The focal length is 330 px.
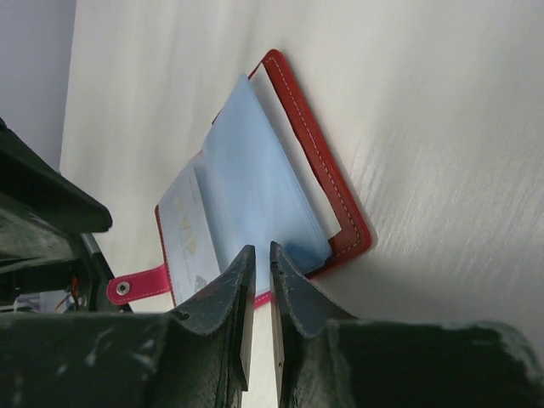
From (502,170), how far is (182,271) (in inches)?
7.15

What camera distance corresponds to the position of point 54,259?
0.548ft

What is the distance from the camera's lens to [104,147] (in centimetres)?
40.3

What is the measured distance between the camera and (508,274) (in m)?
0.090

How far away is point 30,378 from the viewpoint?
0.097 ft

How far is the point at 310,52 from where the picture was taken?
0.489 ft

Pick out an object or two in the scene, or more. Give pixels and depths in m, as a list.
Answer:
- raised blue sleeve [255,178]: 0.166 m
- red cover [327,178]: 0.137 m

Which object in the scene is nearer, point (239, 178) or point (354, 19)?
point (354, 19)

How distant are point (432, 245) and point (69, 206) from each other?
0.602ft

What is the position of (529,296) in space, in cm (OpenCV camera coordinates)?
(6.8, 2.4, 8.7)

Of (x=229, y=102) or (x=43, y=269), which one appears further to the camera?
(x=43, y=269)

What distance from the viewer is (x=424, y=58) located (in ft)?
0.361

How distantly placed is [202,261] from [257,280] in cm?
4.9

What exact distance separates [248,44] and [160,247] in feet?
0.541

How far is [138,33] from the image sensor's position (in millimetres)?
323

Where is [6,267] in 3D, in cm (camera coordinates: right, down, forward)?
(-13.6, 3.1, 16.8)

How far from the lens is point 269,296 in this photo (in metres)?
0.160

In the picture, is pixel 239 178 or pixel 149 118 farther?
pixel 149 118
